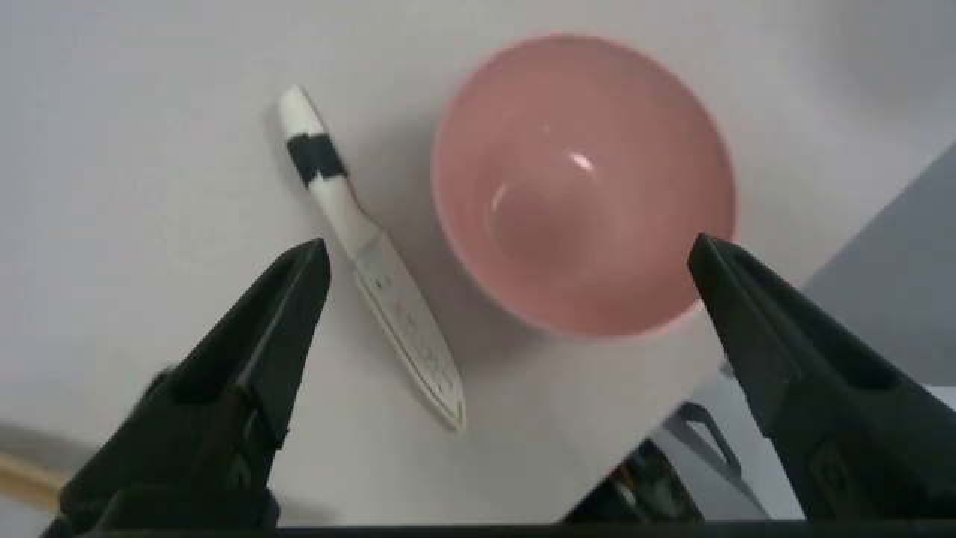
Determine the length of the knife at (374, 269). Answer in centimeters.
It comes to about 20.6 centimeters.
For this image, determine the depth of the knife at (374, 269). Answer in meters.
Its depth is about 0.260 meters.
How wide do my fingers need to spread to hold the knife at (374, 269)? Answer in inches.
About 1.0 inches, judging by the image.
